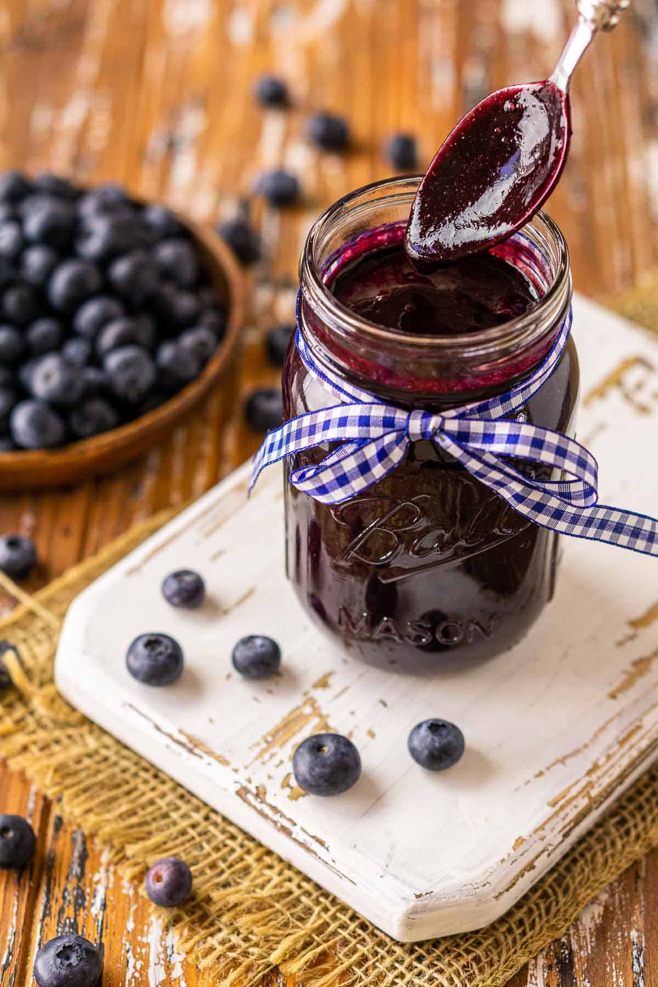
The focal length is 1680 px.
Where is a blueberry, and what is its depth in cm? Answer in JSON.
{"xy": [327, 764], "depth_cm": 46.4}
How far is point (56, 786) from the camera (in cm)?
49.9
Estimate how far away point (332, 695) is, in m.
0.492
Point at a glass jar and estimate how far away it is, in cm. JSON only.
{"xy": [429, 505], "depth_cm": 43.1}
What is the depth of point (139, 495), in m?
0.596
